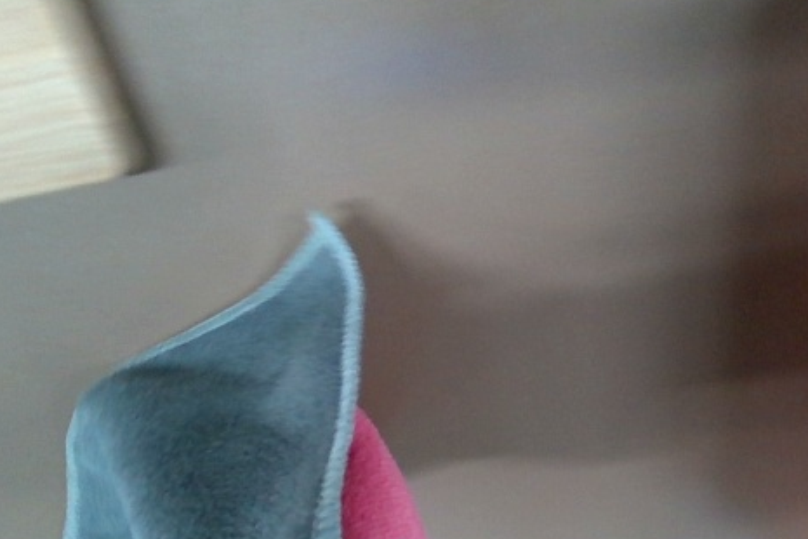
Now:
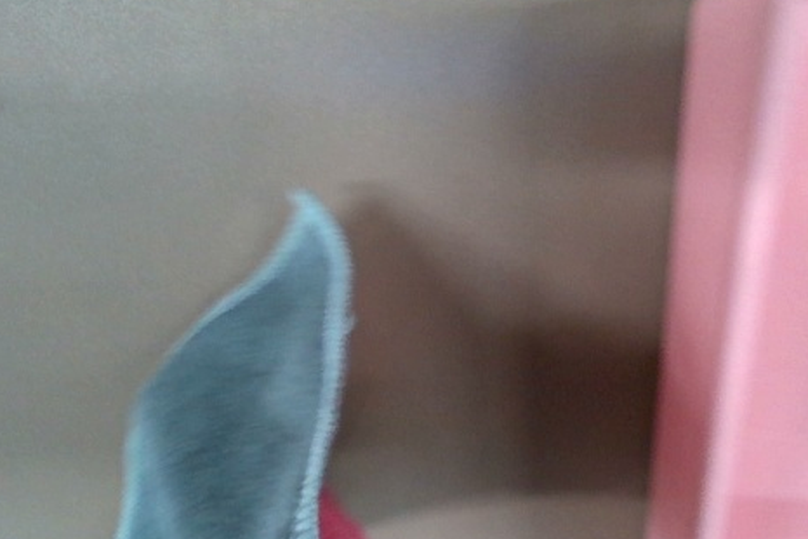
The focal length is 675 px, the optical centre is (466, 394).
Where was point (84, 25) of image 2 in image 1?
[305, 54]
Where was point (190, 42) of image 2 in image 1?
[414, 60]
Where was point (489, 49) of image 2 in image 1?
[717, 36]
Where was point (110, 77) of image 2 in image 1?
[329, 104]
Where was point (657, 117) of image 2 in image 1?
out of view
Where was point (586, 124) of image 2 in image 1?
[806, 100]
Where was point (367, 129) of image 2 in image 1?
[590, 128]
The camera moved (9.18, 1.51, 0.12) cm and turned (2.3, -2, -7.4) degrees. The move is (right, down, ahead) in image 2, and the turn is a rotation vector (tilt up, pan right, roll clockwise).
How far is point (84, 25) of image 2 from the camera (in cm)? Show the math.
Same point in image 1: (305, 54)
Lens distortion: small
Corrected for the turn = (305, 54) rotated by (-2.3, 2, 7.4) degrees = (375, 74)
Shift in x = 375 - 84 = 291 px
Pixels from centre = 375 - 466 = -91 px
Depth = (focal length * move right - pixels from centre * move ahead) / shift = (675 * 9.18 - (-91) * 0.12) / 291 = (6196.5 - (-10.92)) / 291 = 6207.42 / 291 = 21.3 cm
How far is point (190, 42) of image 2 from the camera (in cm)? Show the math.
Same point in image 1: (414, 60)
Lens distortion: small
Corrected for the turn = (414, 60) rotated by (-2.3, 2, 7.4) degrees = (479, 91)
Shift in x = 479 - 190 = 289 px
Pixels from centre = 479 - 466 = 13 px
Depth = (focal length * move right - pixels from centre * move ahead) / shift = (675 * 9.18 - 13 * 0.12) / 289 = (6196.5 - 1.56) / 289 = 6194.94 / 289 = 21.4 cm
